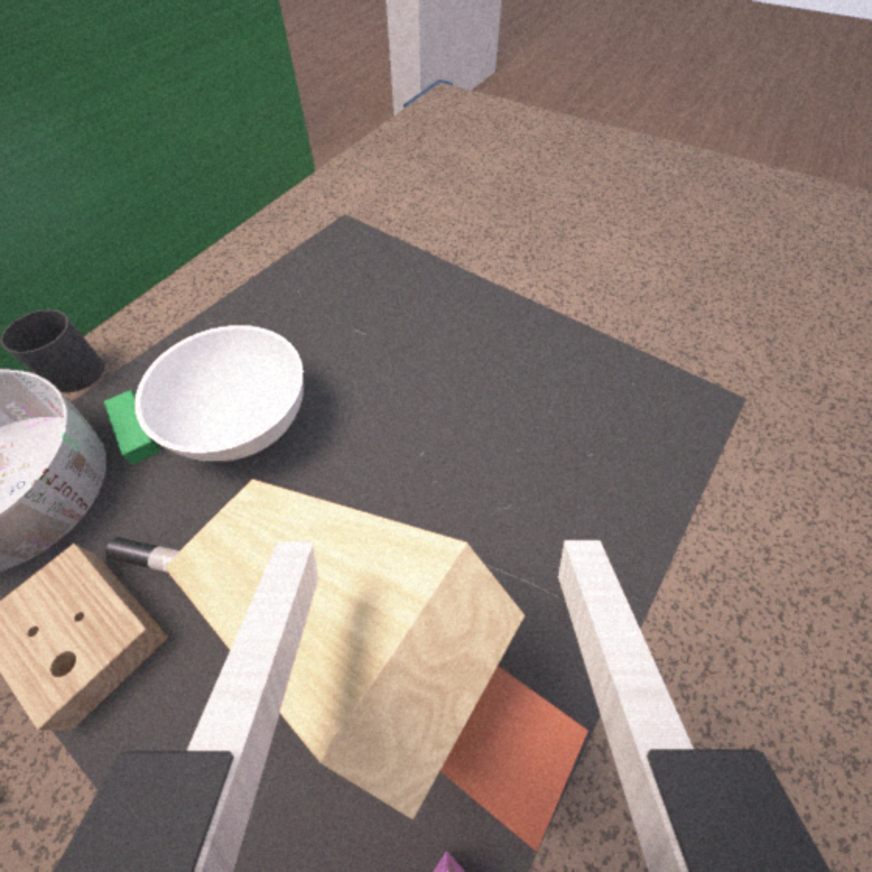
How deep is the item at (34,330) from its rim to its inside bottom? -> ~0.044 m
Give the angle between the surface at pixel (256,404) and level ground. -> ~1°
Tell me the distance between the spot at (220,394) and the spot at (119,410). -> ~0.072 m
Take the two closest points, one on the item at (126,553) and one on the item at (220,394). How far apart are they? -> ~0.060 m
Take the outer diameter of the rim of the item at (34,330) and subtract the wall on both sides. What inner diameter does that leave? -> ~0.045 m
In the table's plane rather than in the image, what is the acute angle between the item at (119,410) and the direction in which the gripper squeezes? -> ~57°
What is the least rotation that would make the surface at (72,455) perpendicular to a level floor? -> ~3°
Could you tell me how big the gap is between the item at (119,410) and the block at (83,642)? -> ~0.070 m
